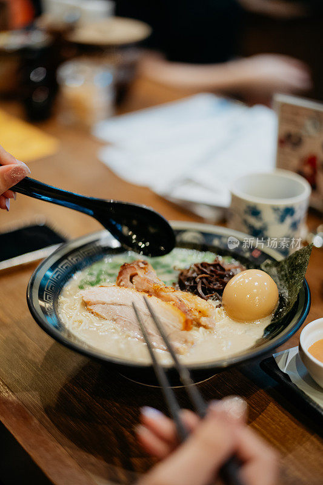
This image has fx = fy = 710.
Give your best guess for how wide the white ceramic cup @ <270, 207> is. 2.9 inches
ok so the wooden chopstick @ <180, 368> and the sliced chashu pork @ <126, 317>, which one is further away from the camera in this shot the sliced chashu pork
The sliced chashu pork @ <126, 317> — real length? 3.6 inches
